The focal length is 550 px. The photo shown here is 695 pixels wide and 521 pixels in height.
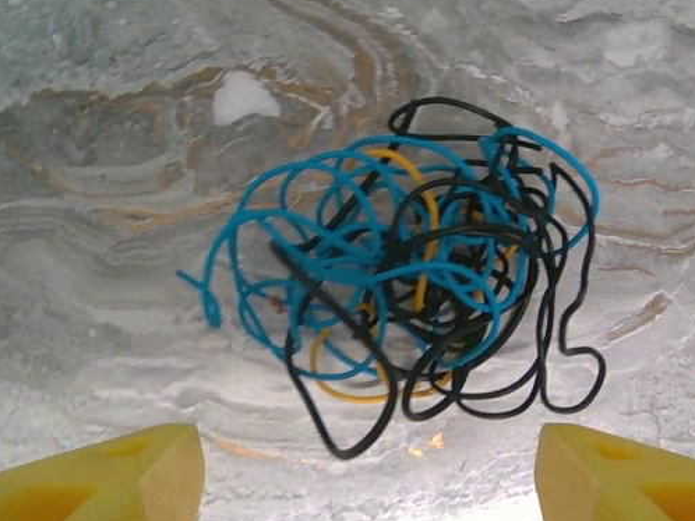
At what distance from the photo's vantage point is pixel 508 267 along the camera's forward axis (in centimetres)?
16.0

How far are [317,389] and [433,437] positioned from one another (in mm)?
40

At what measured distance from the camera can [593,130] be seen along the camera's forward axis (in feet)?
0.585

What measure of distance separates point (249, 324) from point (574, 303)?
0.346 feet

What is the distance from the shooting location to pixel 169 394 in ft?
0.578

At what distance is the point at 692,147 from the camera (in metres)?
0.178

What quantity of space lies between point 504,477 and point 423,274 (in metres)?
0.078

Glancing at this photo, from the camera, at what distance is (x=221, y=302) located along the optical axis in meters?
0.177

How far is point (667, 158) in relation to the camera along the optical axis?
17.8 cm

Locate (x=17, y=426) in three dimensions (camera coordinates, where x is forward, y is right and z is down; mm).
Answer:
(176, -105, 53)

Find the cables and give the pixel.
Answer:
[397, 275]

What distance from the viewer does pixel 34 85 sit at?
0.587ft

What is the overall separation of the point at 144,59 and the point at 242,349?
0.100 meters

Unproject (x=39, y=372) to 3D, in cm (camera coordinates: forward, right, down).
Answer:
(17.6, -9.8, 3.5)

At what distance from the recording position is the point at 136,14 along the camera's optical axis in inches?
7.07
